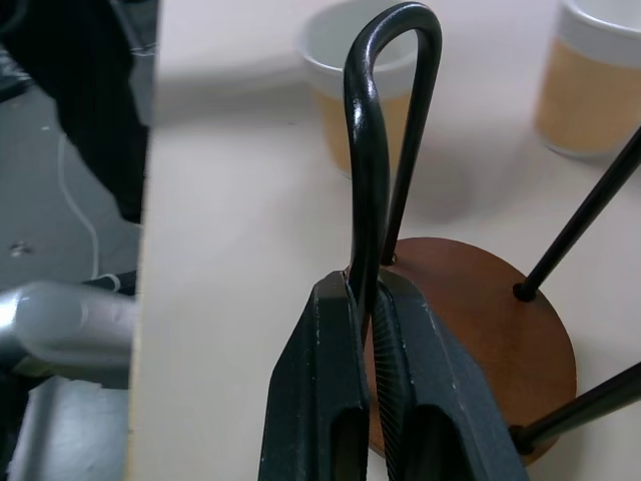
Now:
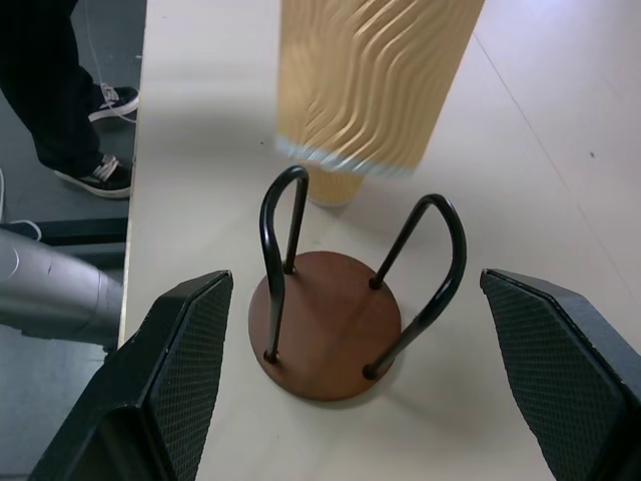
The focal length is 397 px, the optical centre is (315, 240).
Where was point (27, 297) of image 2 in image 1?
[97, 347]
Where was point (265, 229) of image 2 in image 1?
moved
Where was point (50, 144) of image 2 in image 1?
[127, 200]
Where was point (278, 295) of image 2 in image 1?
moved
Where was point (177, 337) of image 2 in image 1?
on the gripper
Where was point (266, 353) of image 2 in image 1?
hidden
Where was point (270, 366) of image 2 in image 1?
hidden
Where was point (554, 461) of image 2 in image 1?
on the gripper
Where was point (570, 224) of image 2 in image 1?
out of view
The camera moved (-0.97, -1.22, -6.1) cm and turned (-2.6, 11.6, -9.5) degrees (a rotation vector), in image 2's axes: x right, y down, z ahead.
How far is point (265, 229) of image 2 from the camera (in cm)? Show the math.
In image 1: it moved, so can't triangulate
Depth ~ 16.0 cm
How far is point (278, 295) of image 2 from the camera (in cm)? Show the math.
In image 1: it moved, so can't triangulate
Depth ~ 17.3 cm
